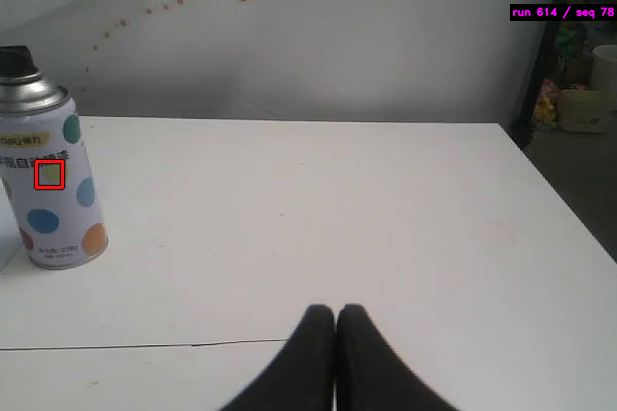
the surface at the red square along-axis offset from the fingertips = 25.3 cm
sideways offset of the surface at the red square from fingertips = left: 19.6 cm
